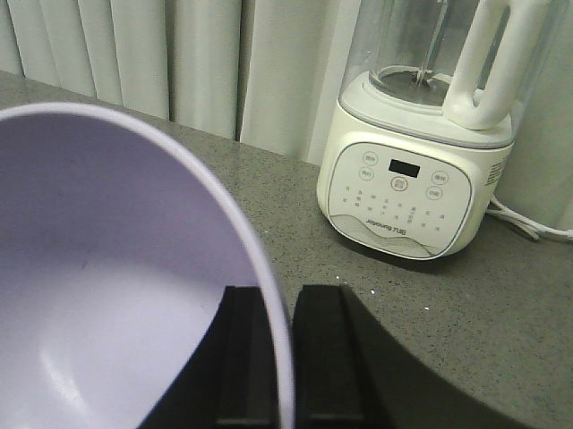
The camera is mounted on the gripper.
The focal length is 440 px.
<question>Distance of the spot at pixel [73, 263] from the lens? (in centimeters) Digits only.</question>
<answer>15.2</answer>
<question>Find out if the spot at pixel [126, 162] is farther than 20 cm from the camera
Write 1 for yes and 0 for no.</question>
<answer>0</answer>
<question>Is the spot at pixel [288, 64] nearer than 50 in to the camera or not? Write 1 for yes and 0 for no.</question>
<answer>1</answer>
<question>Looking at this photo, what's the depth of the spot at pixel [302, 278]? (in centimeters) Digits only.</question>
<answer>50.1</answer>
